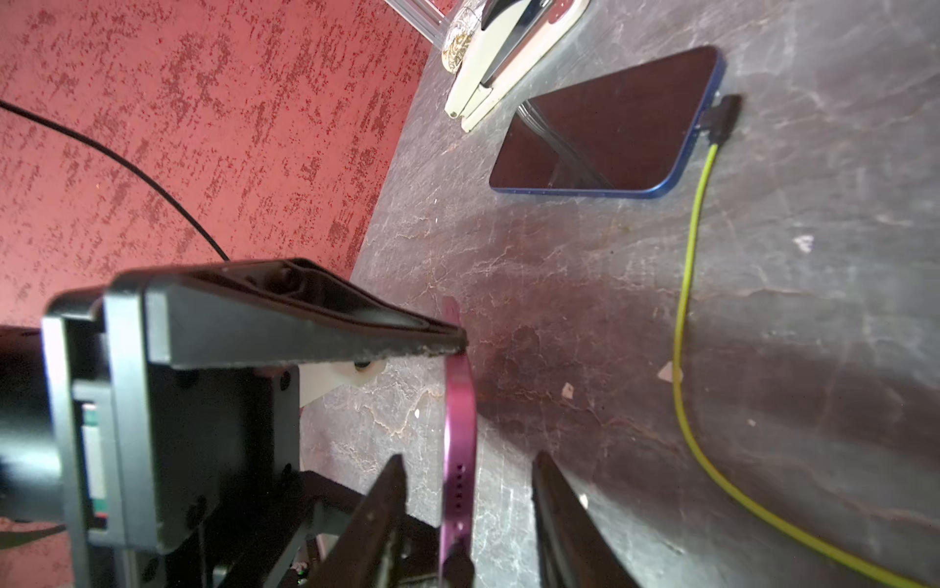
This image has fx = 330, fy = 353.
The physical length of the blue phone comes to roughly 16 centimeters.
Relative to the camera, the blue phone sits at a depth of 19 centimeters.
